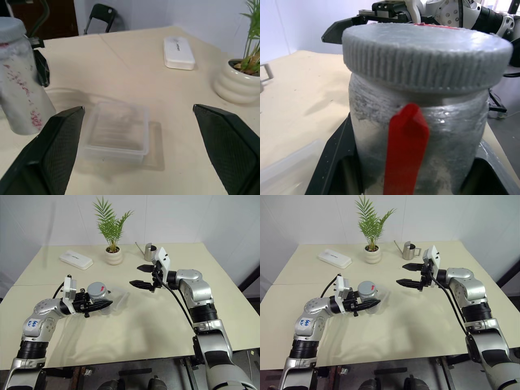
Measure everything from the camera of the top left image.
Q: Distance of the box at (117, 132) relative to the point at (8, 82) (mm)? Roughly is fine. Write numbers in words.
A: One hundred ninety-eight millimetres.
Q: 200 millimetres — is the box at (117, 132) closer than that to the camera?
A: No.
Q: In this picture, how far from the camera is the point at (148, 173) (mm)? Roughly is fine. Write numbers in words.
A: Two hundred forty-four millimetres.
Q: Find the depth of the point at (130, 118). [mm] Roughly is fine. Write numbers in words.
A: Three hundred thirty-one millimetres.
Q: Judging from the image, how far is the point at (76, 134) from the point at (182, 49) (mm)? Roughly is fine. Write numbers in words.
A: Five hundred fifty millimetres.
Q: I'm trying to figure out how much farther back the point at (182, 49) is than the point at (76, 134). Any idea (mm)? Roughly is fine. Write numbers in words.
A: Four hundred seventy-one millimetres.
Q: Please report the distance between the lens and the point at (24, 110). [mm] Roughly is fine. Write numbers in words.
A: One hundred seventy-five millimetres.
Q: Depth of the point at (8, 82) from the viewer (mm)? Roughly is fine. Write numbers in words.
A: One hundred forty-six millimetres.
